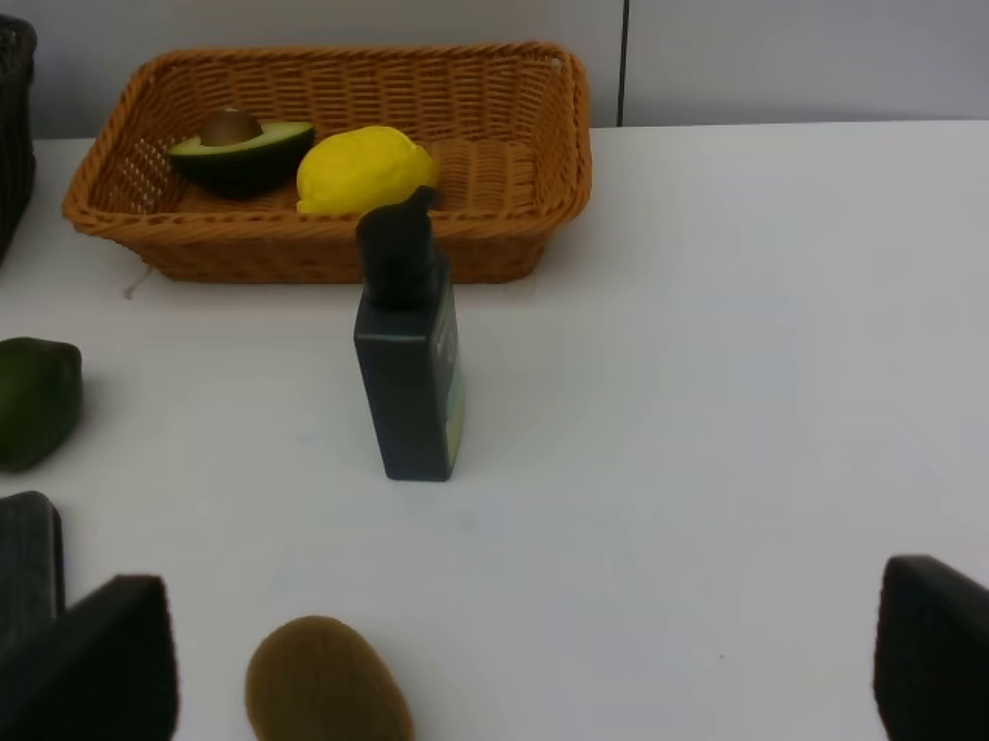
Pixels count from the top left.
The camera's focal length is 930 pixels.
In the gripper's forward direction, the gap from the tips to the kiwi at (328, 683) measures 7 in.
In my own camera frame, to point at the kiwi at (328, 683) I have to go down.
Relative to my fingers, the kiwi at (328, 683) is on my left.
